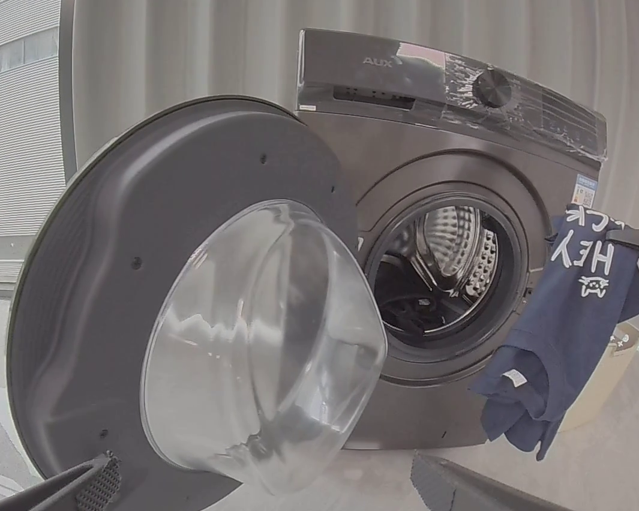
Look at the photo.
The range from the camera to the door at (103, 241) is 141mm.
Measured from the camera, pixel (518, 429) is 427mm away.
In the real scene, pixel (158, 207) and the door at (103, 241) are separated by 38mm, point to point.
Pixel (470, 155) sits 483mm from the camera.
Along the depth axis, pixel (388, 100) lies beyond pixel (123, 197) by 294mm.
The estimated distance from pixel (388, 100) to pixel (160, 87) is 728mm.
